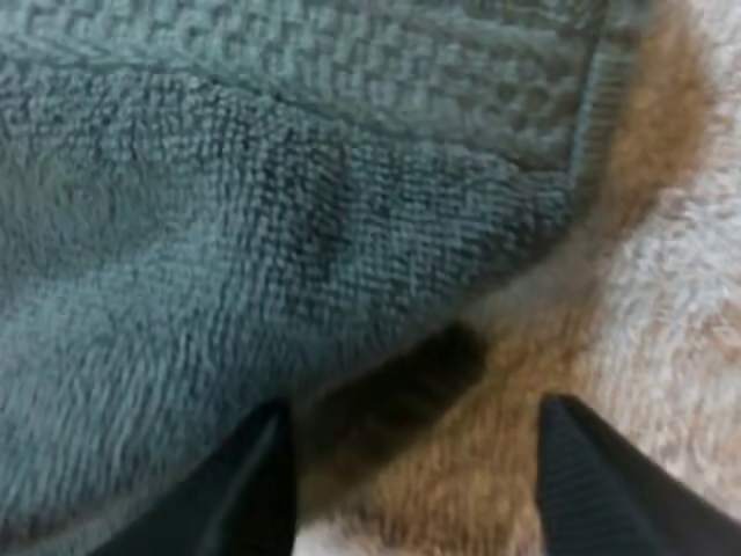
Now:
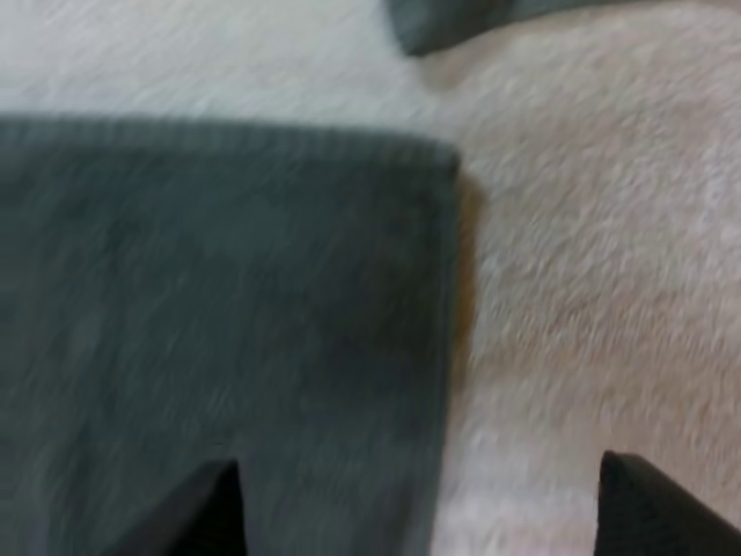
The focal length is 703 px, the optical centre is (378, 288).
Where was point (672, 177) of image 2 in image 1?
out of view
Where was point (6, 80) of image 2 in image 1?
out of view
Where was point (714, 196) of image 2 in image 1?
out of view
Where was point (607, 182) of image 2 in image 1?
out of view
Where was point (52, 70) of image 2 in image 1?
out of view
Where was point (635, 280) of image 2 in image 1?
out of view
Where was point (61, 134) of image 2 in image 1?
out of view
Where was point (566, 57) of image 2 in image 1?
out of view
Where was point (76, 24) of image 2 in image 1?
out of view
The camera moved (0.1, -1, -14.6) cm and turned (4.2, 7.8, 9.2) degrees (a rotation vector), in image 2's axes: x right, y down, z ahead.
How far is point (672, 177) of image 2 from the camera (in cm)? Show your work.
Same point in image 1: out of view, so can't triangulate
Estimated depth: about 29.9 cm
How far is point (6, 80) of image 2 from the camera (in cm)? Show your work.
Same point in image 1: out of view, so can't triangulate
Estimated depth: about 32.7 cm
